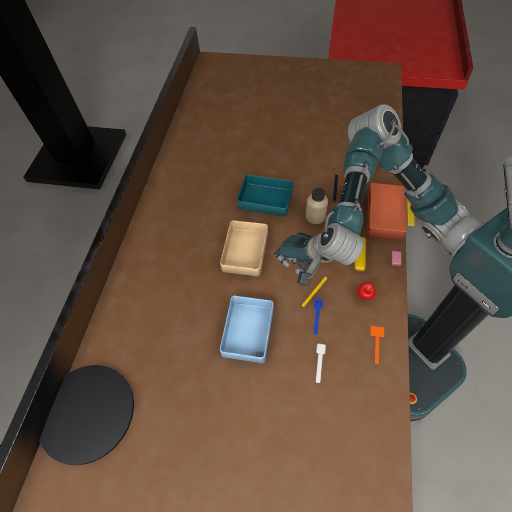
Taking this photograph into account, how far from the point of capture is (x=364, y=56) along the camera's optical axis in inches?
82.98

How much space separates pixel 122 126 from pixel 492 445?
3075mm

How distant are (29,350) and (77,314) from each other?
4.178 feet

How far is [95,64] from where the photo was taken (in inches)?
141.06

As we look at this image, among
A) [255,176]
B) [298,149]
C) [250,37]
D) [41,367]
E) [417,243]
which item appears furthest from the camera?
[250,37]

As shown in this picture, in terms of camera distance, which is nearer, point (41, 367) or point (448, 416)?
point (41, 367)

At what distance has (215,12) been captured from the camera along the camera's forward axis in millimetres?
3948

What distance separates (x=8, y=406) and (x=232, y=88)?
75.00 inches

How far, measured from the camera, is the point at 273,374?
116.7 cm

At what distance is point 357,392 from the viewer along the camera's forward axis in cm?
113.0

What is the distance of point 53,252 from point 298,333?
6.324 ft

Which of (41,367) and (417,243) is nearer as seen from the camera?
(41,367)

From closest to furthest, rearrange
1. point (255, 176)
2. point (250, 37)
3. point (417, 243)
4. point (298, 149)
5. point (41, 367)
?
point (41, 367), point (255, 176), point (298, 149), point (417, 243), point (250, 37)

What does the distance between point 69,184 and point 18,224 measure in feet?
1.36

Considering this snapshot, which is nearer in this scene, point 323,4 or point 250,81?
point 250,81

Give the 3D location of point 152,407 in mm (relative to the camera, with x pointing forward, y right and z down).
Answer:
(1134, -286, 419)

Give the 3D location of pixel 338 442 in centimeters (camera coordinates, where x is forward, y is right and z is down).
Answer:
(106.6, 21.5, 48.5)

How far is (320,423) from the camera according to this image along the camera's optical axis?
3.584ft

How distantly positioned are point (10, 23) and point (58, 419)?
2008 millimetres

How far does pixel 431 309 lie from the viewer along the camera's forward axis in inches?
87.91

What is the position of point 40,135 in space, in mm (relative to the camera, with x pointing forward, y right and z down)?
(2687, -1412, -790)

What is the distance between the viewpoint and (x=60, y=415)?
111.6 cm

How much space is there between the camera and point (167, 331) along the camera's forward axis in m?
1.25
